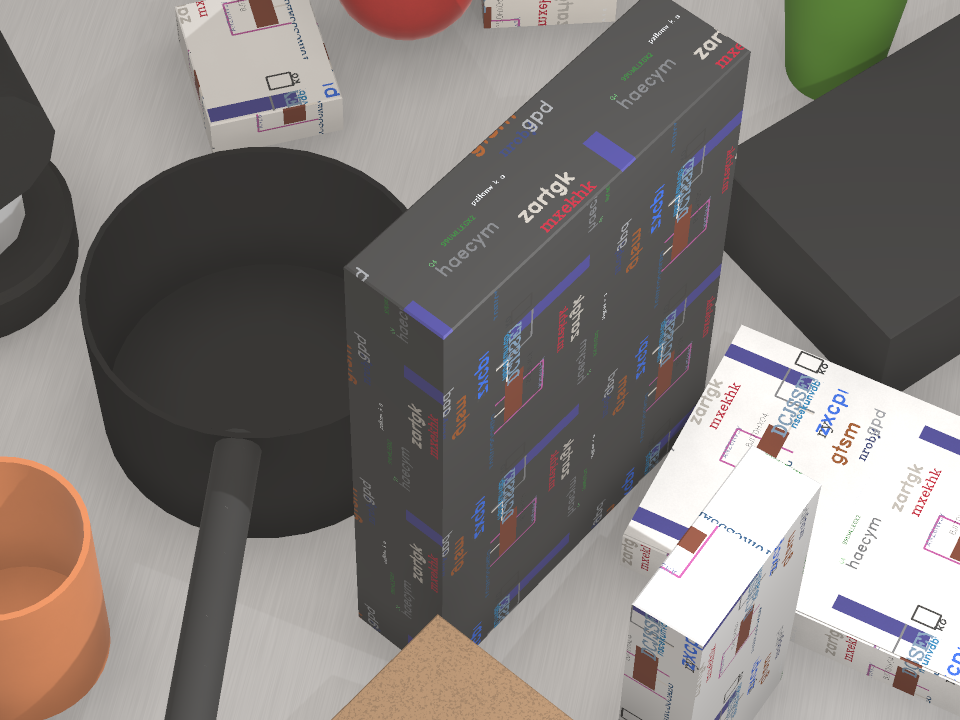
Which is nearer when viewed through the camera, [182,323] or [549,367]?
[549,367]

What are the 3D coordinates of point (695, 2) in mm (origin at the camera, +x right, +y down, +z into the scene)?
(119, -197, 1650)

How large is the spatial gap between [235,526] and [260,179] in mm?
219

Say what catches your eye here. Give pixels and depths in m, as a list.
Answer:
- box (540,324): 1.247 m

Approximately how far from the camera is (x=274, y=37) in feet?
5.235

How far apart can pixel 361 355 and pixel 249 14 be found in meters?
0.419

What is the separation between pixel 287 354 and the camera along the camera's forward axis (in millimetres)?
1511

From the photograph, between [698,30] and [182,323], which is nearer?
[698,30]

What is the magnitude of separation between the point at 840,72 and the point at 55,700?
0.534 meters

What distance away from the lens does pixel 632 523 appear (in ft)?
4.690

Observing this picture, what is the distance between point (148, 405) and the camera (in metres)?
1.384

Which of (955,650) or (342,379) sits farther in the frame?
(342,379)

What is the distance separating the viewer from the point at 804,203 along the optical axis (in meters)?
1.494

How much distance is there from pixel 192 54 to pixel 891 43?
14.65 inches

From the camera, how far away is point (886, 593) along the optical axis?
1.410 meters

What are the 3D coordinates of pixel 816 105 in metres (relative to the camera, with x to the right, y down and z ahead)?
(0.172, -0.130, 1.529)

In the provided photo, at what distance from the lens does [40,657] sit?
1.352 m

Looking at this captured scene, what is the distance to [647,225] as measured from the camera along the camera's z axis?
4.196 ft
